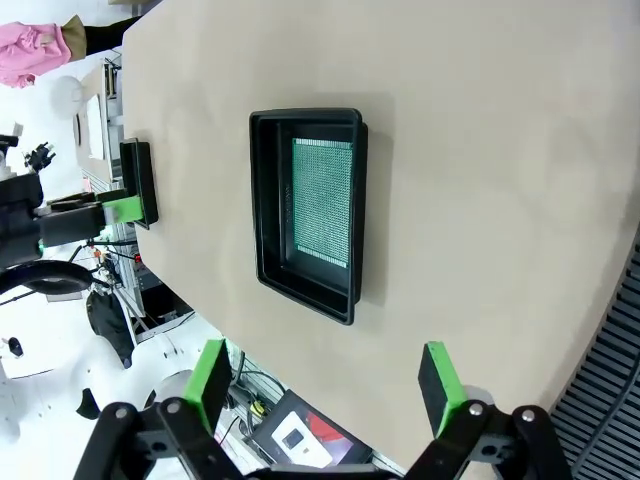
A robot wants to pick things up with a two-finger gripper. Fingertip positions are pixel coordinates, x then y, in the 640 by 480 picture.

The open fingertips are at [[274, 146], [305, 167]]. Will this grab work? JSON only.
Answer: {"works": false, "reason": "too_narrow"}

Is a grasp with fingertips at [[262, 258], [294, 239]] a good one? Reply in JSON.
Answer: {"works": true}

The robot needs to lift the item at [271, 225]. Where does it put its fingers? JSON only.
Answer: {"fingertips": [[303, 102], [304, 126]]}

